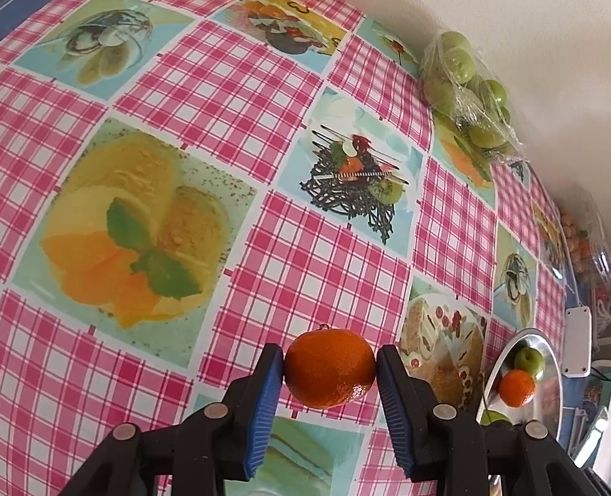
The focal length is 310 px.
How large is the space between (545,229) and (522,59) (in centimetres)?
27.9

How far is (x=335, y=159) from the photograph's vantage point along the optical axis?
0.23 m

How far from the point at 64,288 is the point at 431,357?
25.8 cm

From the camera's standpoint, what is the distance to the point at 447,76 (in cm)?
27.6

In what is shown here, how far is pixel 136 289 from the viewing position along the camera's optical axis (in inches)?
5.85

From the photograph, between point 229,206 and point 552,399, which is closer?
point 229,206

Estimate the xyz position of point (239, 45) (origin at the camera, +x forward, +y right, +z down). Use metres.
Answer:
(0.222, -0.058, -0.172)

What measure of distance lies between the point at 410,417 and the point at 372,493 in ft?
0.54

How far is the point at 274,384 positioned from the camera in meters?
0.10

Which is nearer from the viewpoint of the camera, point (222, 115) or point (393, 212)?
point (222, 115)

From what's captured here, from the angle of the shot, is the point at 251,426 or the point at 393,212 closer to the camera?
the point at 251,426

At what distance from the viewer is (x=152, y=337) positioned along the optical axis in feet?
0.48

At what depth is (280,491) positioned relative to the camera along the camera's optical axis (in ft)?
0.48

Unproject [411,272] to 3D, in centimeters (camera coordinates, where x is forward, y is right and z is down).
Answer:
(23.6, 8.3, 1.9)

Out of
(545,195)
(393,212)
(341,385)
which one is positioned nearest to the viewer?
(341,385)

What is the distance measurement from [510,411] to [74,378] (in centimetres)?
39.6

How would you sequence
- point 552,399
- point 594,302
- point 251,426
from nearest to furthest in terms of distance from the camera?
point 251,426 < point 552,399 < point 594,302

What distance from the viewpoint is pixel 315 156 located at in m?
0.23

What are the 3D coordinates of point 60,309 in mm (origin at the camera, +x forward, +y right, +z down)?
(126, -130, 29)

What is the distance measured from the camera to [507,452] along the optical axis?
0.181 feet

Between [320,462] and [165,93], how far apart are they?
10.44 inches

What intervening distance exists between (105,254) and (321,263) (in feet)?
0.43

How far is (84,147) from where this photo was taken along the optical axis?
0.15 m
